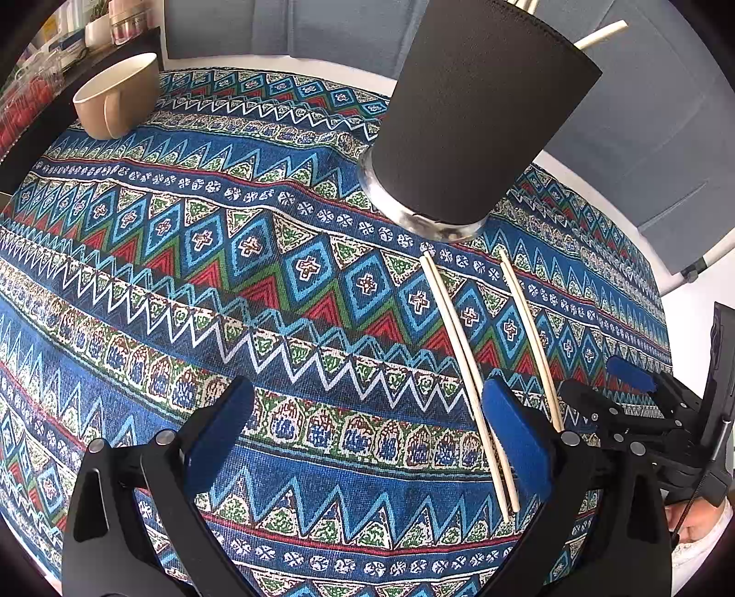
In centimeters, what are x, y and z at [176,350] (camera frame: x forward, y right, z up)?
(12.7, -10.3, -2.8)

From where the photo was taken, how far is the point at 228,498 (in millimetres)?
106

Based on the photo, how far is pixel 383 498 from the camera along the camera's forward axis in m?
0.12

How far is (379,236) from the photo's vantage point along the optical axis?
188 mm

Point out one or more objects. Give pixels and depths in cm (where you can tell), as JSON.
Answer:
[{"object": "beige mug", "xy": [115, 93]}, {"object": "black utensil cup", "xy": [477, 120], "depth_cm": 11.6}, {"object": "patterned tablecloth", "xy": [229, 256], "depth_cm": 15.1}, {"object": "single chopstick", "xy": [533, 340], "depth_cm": 18.5}]

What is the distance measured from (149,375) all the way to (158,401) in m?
0.02

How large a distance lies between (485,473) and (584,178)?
0.46m

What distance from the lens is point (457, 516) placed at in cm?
12.6

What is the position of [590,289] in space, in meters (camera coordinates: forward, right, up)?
(0.230, 0.238, 0.010)

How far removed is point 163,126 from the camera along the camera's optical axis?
0.604 ft

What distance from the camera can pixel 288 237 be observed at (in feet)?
0.56

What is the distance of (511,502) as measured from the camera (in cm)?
13.6

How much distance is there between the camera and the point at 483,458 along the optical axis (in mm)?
146

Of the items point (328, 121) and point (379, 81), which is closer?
point (328, 121)

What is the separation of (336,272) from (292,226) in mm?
43

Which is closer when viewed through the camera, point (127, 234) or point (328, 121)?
point (127, 234)

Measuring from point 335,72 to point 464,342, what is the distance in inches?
14.04
